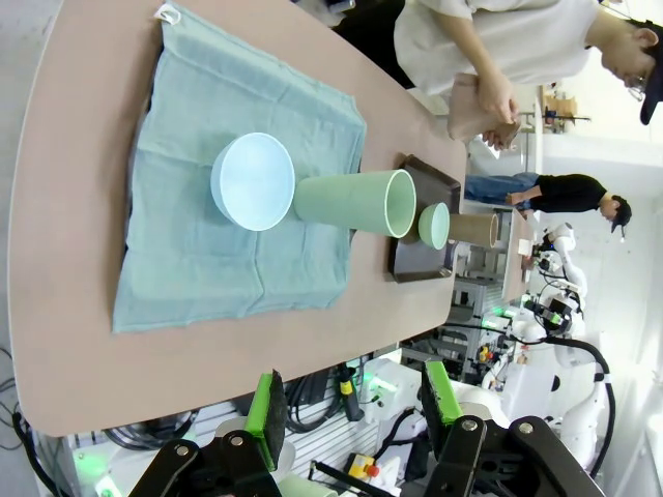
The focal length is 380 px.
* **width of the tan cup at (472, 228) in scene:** 7.6 centimetres
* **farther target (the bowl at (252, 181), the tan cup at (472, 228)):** the tan cup
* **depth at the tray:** 94.6 centimetres
